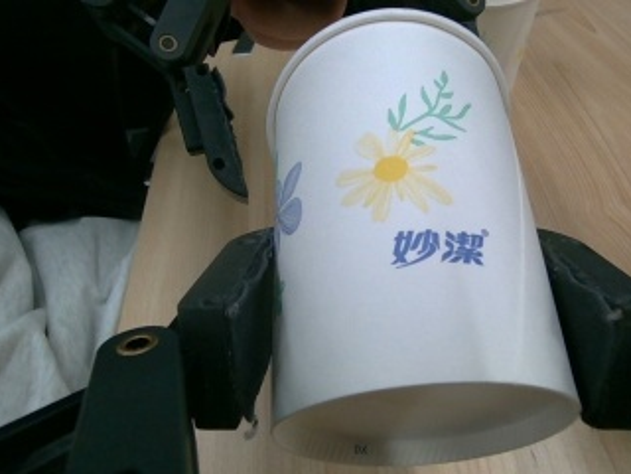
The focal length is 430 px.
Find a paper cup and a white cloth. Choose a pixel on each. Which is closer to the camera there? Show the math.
Paper cup: at (422, 380), depth ≈ 6.1 cm
White cloth: at (36, 281), depth ≈ 27.7 cm
Comparison: 6.1 < 27.7
Closer to the camera: paper cup
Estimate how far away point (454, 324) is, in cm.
6.5
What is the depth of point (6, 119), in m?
0.29
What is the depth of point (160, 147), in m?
0.36
